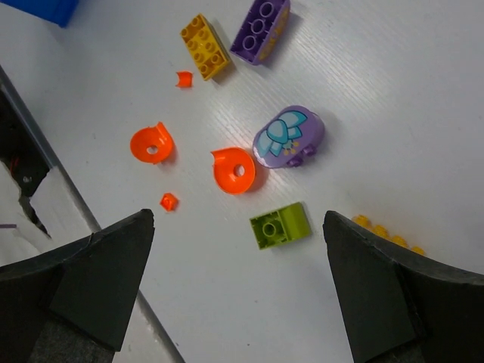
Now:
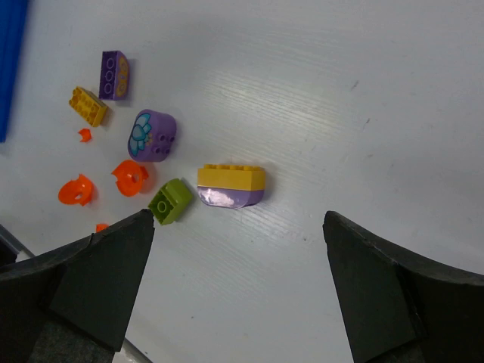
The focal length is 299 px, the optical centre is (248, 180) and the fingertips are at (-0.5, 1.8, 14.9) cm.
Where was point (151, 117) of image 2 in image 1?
[307, 122]
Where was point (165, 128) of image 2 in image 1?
[315, 141]
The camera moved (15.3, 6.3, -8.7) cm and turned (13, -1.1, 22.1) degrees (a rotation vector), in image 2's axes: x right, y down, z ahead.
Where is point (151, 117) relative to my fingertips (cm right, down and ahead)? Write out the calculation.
In image 1: (307, 122)
Lens distortion: small
Corrected for the turn = (307, 122) rotated by (-13, 1.1, -22.1) degrees = (298, 170)
Disparity in x = 298 - 151 = 147 px
Pixels from centre = 298 - 248 = 50 px
Depth = (focal length · move right - pixels from centre · move ahead) / disparity = (299 · 15.3 - 50 · (-8.7)) / 147 = (4574.7 - (-435)) / 147 = 5009.7 / 147 = 34.1 cm
Right of the camera = (x - centre x) · depth / focal length = (151 - 248) · 34.1 / 299 = -11.1 cm
Down from the camera = (y - centre y) · depth / focal length = (117 - 180) · 34.1 / 299 = -7.2 cm
From the fingertips = (right, down, depth) - fingertips = (-11.1, -7.2, 34.1) - (-0.5, 1.8, 14.9) = (-10.6, -9.0, 19.2) cm
Would closing now pinch that exact spot? no
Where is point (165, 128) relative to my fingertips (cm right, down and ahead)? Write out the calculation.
In image 1: (315, 141)
Lens distortion: small
Corrected for the turn = (315, 141) rotated by (-13, 1.1, -22.1) degrees = (313, 184)
Disparity in x = 313 - 165 = 148 px
Pixels from centre = 313 - 248 = 65 px
Depth = (focal length · move right - pixels from centre · move ahead) / disparity = (299 · 15.3 - 65 · (-8.7)) / 148 = (4574.7 - (-565.5)) / 148 = 5140.2 / 148 = 34.7 cm
Right of the camera = (x - centre x) · depth / focal length = (165 - 248) · 34.7 / 299 = -9.6 cm
Down from the camera = (y - centre y) · depth / focal length = (128 - 180) · 34.7 / 299 = -6.0 cm
From the fingertips = (right, down, depth) - fingertips = (-9.6, -6.0, 34.7) - (-0.5, 1.8, 14.9) = (-9.1, -7.8, 19.8) cm
Would closing now pinch that exact spot? no
